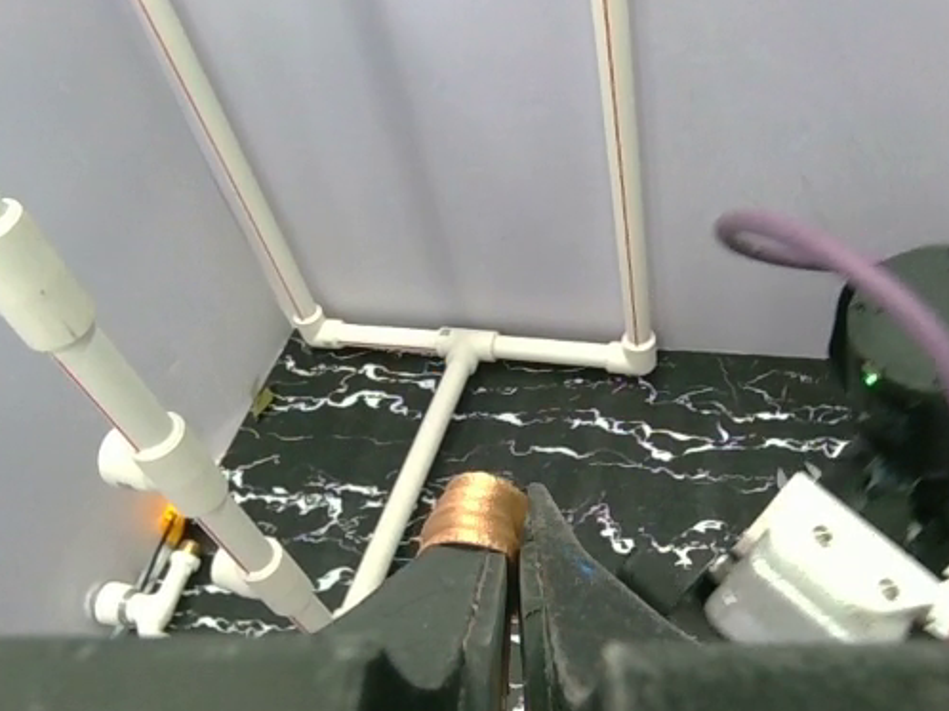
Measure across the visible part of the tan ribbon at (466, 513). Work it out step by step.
Real size ≈ 1.4 cm
Opposite edges: (431, 510), (524, 518)
Size in the image = √((524 − 431)² + (518 − 510)²) = 93 px
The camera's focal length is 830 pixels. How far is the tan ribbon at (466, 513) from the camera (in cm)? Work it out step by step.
Depth = focal length × real size ÷ size in the image = 830 × 1.4 ÷ 93 = 12.5 cm
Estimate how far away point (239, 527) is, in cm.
52.1
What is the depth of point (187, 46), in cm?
70.7
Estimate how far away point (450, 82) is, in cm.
69.1
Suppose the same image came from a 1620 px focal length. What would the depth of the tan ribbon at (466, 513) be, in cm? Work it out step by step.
Depth = focal length × real size ÷ size in the image = 1620 × 1.4 ÷ 93 = 24.4 cm
